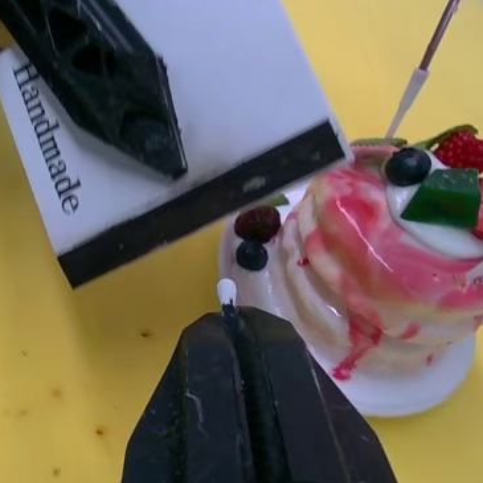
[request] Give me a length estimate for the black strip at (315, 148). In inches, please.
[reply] 3.2 inches.
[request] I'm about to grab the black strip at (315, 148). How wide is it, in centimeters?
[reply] 1.0 centimeters.
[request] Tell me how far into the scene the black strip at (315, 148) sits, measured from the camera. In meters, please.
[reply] 0.135 meters.
